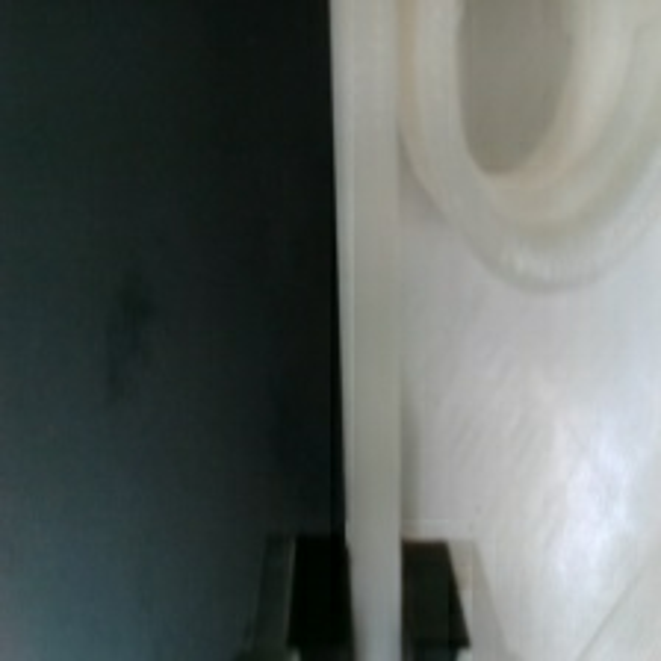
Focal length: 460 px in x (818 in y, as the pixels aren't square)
> Judging from the image, how far is the surface at (423,511) from the surface at (149,511)?
~6.0 cm
> Depth reading at the surface at (237,45)?
~7.9 cm
> Which is closer: the surface at (467,290), the surface at (172,107)?
the surface at (172,107)
> Straight-line distance, the surface at (237,45) to the surface at (4,485)?
~6.8 cm
> how far is the surface at (467,290) from the surface at (172,107) in real life
~6.3 cm
